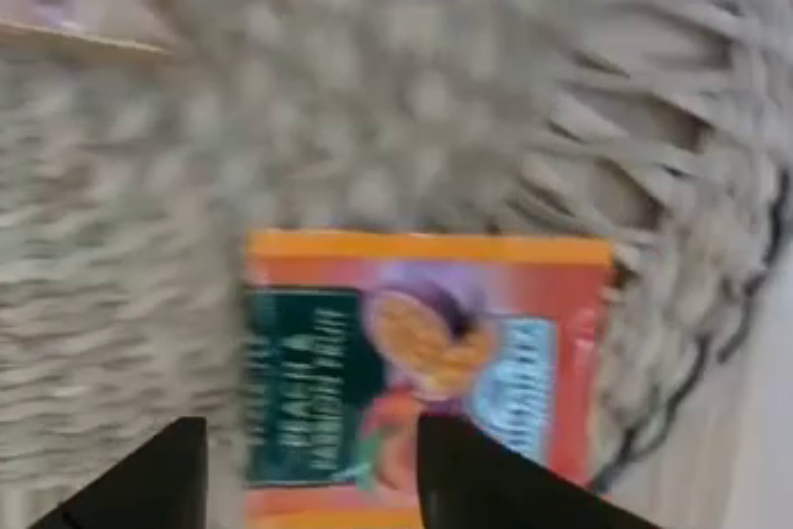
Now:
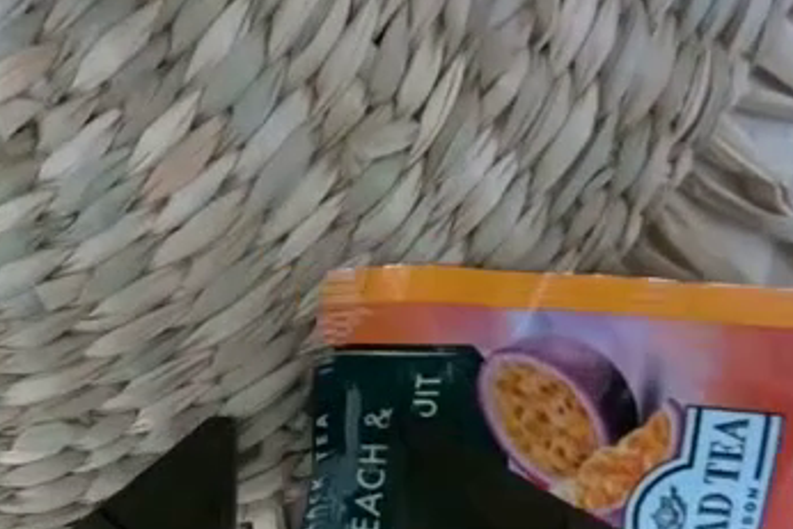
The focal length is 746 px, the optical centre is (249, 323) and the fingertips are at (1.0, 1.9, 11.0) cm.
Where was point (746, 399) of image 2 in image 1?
[534, 311]
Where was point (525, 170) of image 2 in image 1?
[399, 186]
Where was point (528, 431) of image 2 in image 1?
[400, 343]
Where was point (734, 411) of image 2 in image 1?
[528, 319]
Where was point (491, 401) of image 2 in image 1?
[374, 324]
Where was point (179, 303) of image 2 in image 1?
[181, 281]
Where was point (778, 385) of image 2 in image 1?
[552, 301]
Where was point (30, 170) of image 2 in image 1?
[83, 194]
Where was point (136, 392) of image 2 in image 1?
[152, 345]
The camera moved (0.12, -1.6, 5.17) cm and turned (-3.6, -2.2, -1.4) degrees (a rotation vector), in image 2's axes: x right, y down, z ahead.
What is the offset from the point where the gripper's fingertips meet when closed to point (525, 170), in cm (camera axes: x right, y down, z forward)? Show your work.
Same point in image 1: (399, 186)
Lens distortion: small
Without the rotation = (399, 186) rotated by (3.6, 2.2, 1.4) degrees = (435, 140)
Parallax in x = 435 - 525 = -90 px
Pixels from centre = 435 - 249 = 186 px
Depth = (focal length * move right - pixels from centre * move ahead) / parallax = (746 * 0.12 - 186 * 5.17) / (-90) = (89.52 - 961.62) / (-90) = -872.1 / (-90) = 9.7 cm
Right of the camera = (x - centre x) * depth / focal length = (525 - 249) * 9.7 / 746 = 3.6 cm
Down from the camera = (y - centre y) * depth / focal length = (170 - 323) * 9.7 / 746 = -2.0 cm
From the fingertips = (right, down, depth) - fingertips = (3.6, -2.0, 9.7) - (1.0, 1.9, 11.0) = (2.6, -3.9, -1.3) cm
Is that point where the fingertips would close? no
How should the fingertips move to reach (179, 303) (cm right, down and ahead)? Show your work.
Same point in image 1: (181, 281)
Lens distortion: small
Without the rotation = (181, 281) rotated by (3.6, 2.2, 1.4) degrees = (211, 233)
Parallax in y = 233 - 303 = -70 px
Pixels from centre = 233 - 323 = -90 px
Depth = (focal length * move down - pixels from centre * move ahead) / parallax = (746 * (-1.6) - (-90) * 5.17) / (-70) = (-1193.6 - (-465.3)) / (-70) = -728.3 / (-70) = 10.4 cm
Right of the camera = (x - centre x) * depth / focal length = (179 - 249) * 10.4 / 746 = -1.0 cm
Down from the camera = (y - centre y) * depth / focal length = (303 - 323) * 10.4 / 746 = -0.3 cm
From the fingertips = (right, down, depth) - fingertips = (-1.0, -0.3, 10.4) - (1.0, 1.9, 11.0) = (-2.0, -2.2, -0.6) cm
Is that point where the fingertips would close? no
